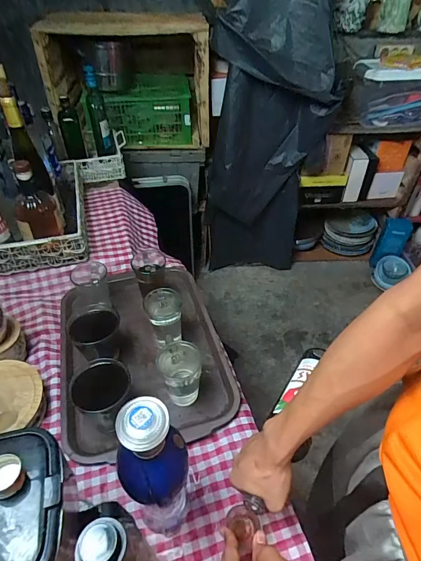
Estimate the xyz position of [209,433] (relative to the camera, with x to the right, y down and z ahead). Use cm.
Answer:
(-0.2, 24.9, 57.7)

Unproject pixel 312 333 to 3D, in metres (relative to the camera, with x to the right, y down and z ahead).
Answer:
(0.450, 0.233, 1.568)

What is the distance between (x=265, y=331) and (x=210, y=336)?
0.89 metres

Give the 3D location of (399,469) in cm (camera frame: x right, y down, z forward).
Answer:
(18.3, 18.2, 34.4)

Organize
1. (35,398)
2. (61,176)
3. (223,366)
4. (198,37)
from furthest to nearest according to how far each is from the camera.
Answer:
1. (198,37)
2. (61,176)
3. (223,366)
4. (35,398)

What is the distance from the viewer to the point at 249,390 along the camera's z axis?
137.0cm

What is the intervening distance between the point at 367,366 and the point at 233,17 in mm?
1215

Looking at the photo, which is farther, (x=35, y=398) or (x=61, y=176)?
(x=61, y=176)

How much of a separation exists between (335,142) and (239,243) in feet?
2.04

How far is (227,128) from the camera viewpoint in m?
1.40

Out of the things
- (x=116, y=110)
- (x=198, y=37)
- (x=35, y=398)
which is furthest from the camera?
(x=116, y=110)

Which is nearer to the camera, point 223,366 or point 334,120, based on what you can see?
point 223,366

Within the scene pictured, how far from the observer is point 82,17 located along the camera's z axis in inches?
46.35

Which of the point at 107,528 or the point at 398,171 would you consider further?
the point at 398,171

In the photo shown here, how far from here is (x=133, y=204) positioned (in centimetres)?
106.6

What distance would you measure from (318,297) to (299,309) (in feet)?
0.41

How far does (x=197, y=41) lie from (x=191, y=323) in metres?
0.98

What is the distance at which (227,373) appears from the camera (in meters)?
0.68

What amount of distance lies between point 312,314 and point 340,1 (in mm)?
1236

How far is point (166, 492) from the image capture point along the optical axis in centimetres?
37.8

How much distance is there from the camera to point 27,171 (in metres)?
0.72

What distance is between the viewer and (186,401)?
2.039 feet

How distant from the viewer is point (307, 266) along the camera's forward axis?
1892 millimetres
